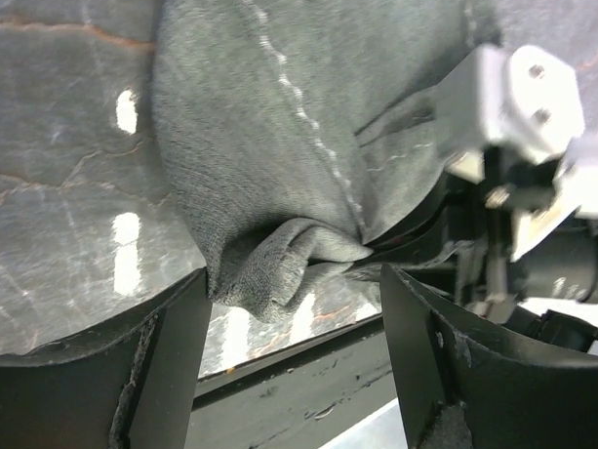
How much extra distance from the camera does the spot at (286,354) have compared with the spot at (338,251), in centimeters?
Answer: 5.7
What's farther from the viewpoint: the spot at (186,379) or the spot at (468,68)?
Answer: spot at (468,68)
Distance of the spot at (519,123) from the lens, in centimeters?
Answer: 11.8
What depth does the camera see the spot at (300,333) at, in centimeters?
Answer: 28.6
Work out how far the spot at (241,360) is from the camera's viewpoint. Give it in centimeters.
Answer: 25.4
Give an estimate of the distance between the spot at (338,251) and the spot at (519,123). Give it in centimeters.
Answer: 13.0
